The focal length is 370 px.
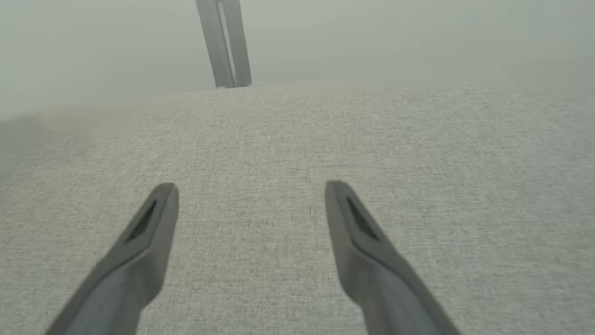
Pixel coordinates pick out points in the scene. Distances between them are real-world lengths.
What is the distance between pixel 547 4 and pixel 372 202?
628 mm

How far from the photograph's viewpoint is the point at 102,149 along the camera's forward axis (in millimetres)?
330

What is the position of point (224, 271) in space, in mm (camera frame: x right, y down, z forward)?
(-42, 60, 212)

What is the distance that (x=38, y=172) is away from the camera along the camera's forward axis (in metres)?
0.307

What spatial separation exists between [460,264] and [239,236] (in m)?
0.123

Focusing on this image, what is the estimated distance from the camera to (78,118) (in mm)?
402

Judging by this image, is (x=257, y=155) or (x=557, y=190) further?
(x=257, y=155)

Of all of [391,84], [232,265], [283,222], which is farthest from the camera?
[391,84]

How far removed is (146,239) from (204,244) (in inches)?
5.98

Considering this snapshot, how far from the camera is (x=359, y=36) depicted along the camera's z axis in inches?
27.34

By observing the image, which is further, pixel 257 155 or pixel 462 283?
pixel 257 155

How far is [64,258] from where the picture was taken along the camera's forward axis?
0.224 metres

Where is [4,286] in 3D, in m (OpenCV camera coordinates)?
(-0.188, 0.078, 0.210)

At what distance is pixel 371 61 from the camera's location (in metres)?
0.724

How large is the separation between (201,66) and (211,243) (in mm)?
574

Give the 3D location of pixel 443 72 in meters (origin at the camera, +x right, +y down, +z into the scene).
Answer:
(0.151, -0.099, 0.413)

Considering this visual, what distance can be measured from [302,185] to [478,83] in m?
0.226

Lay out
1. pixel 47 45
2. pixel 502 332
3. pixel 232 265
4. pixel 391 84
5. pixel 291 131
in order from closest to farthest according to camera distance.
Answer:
pixel 502 332 → pixel 232 265 → pixel 291 131 → pixel 391 84 → pixel 47 45

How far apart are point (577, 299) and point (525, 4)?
63.0cm

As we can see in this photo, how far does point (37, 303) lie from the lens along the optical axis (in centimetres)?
19.9

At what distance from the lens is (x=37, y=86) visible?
2.440 ft

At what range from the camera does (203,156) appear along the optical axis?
303mm

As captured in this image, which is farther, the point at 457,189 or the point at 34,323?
the point at 457,189
